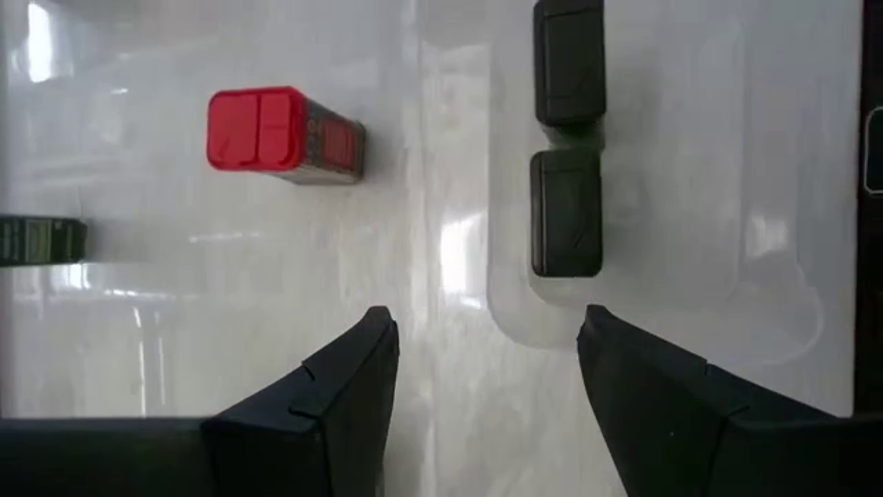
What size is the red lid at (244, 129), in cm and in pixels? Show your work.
Real span ≈ 5.0 cm
Edge pixels: (209, 129), (302, 129)
Span in pixels = 302 − 209 = 93 px
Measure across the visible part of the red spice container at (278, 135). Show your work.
Real span ≈ 9.1 cm
Edge pixels: (209, 131), (364, 138)
Span in pixels = √((364 − 209)² + (138 − 131)²) = 155 px
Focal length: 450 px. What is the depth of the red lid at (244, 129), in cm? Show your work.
Distance from the camera = focal length × real span / span in pixels = 450 × 5.0 / 93 = 24.2 cm
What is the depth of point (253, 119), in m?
0.227
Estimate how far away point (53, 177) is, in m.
0.382
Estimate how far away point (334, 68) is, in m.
0.295
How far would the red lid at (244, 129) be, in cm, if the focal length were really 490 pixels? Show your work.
Distance from the camera = focal length × real span / span in pixels = 490 × 5.0 / 93 = 26.3 cm
